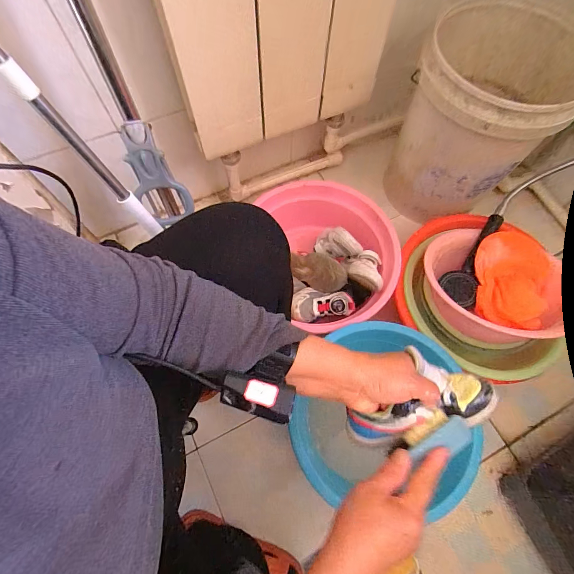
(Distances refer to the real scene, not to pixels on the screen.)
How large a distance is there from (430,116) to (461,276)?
33.1 cm

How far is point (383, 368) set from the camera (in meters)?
0.319

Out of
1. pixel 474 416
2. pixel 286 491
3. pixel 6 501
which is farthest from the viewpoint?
pixel 286 491

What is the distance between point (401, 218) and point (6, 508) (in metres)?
0.917

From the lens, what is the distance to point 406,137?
743mm

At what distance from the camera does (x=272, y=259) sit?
414 mm

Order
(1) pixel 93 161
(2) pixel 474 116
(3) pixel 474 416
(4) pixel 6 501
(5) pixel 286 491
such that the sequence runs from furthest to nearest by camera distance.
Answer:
(5) pixel 286 491 → (2) pixel 474 116 → (1) pixel 93 161 → (3) pixel 474 416 → (4) pixel 6 501

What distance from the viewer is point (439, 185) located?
729mm

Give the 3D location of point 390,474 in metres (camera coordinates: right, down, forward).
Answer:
(0.103, 0.188, 0.301)

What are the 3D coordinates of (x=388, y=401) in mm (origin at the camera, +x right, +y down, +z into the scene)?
(105, 119, 315)

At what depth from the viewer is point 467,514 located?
0.618m

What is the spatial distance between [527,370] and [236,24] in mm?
938

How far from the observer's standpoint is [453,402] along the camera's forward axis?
0.346m

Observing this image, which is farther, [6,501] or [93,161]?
[93,161]

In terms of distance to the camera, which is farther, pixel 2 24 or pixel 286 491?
pixel 286 491

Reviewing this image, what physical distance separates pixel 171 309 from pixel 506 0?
0.868 m

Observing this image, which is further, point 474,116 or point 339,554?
point 474,116

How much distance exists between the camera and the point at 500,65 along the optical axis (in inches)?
27.98

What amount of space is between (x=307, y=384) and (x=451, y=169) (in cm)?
59.7

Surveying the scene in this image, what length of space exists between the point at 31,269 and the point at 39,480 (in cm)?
12.0

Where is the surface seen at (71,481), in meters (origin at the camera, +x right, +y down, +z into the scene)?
(-0.131, 0.118, 0.184)

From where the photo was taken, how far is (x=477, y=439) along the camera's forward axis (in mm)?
510

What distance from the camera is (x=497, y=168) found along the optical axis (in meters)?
0.646
